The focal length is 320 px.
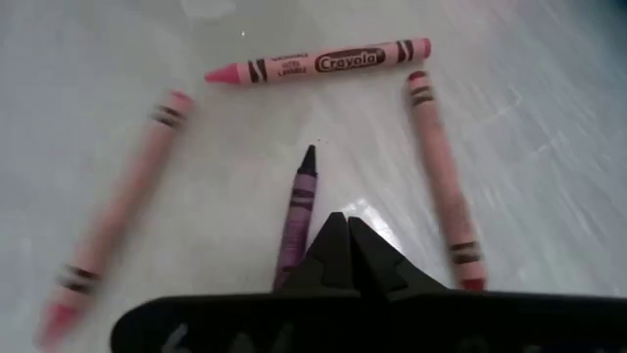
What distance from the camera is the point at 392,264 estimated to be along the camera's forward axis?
0.232 ft

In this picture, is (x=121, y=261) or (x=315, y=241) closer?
(x=315, y=241)

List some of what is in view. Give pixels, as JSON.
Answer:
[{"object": "purple crayon", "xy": [296, 200]}]

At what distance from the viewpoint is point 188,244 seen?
0.121 metres

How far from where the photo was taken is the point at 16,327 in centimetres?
11.0

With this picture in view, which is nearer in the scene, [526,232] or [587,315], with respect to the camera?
[587,315]

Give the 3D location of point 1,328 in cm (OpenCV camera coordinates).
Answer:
(-10.9, 5.2, 11.0)

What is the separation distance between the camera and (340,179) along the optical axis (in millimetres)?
129

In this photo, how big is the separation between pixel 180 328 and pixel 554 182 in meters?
0.145

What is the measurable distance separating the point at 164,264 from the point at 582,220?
0.163m

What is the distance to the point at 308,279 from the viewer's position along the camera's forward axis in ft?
0.206

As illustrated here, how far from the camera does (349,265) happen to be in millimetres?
71

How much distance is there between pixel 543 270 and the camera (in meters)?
0.119

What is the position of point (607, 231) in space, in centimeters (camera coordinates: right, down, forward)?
(11.3, 2.1, 12.2)

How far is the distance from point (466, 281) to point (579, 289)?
43 mm

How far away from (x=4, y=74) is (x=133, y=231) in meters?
0.092

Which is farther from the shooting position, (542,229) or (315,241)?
(542,229)

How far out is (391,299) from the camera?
0.200ft
